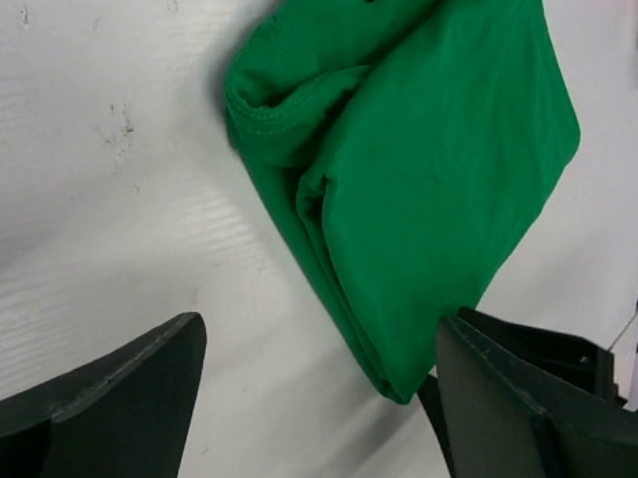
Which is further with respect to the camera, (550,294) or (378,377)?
(550,294)

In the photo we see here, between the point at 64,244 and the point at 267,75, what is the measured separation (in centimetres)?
10.2

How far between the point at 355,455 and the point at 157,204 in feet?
0.698

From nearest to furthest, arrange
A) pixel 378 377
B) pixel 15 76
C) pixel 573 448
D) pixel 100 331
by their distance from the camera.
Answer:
pixel 573 448 → pixel 15 76 → pixel 100 331 → pixel 378 377

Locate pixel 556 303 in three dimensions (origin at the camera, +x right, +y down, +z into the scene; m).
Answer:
(0.254, 0.068, 0.554)

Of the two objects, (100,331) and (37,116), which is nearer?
(37,116)

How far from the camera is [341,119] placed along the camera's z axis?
23.9cm

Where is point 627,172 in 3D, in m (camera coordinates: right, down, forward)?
(0.394, -0.085, 0.664)

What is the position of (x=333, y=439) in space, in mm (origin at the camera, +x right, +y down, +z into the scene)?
(9, 119, 310)

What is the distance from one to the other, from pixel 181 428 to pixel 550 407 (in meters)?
0.091

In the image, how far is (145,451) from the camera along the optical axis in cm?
10.6

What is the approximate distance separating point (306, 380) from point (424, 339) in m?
0.078

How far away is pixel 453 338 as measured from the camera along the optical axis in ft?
0.419

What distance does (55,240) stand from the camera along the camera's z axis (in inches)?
7.04

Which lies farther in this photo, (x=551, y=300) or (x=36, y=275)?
(x=551, y=300)

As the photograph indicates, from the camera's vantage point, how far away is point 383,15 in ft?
0.879

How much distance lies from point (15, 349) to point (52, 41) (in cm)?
9.9

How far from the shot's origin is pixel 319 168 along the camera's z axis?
0.757ft

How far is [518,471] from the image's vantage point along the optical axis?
3.28 inches

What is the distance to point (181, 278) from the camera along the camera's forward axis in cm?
21.7

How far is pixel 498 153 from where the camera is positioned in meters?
0.341

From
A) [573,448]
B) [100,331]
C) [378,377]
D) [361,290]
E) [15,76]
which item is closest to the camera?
[573,448]
